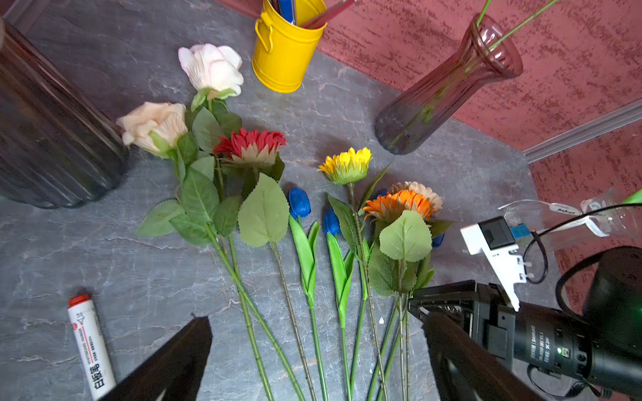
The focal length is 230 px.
**Question:** Camera view: the marker located at (90, 340) left or right of the gripper? Return JSON.
**Answer:** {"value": "left"}

**Question:** How far forward is the stem located at (273, 244), measured from the fingertips along where the gripper points? Give it in cm. Return JSON.
**Answer:** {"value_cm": 17.6}

**Question:** Do you need to move left to be aligned with the cream rose located at (152, 117)? Return JSON.
**Answer:** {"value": true}

**Question:** Does the end effector need a leftward or rightward shift to align with the stem located at (273, 244)? Return JSON.
**Answer:** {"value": "left"}

